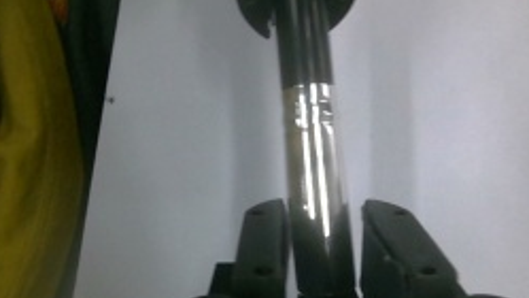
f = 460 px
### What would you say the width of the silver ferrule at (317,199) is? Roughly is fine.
1 centimetre

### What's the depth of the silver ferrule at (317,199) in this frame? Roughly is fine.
9 centimetres

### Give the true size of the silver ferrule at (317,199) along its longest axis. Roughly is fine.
4 centimetres

